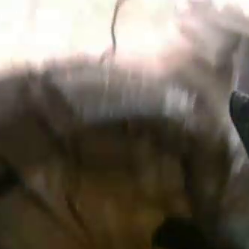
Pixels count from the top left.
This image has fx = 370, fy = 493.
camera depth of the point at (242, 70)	3 feet
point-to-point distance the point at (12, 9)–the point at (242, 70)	3 feet
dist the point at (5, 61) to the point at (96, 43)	1 foot
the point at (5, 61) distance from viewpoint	4 feet
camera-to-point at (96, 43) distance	4 feet
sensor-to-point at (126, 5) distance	5 feet
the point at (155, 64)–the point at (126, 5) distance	1 foot
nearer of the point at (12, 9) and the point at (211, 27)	The point at (211, 27)
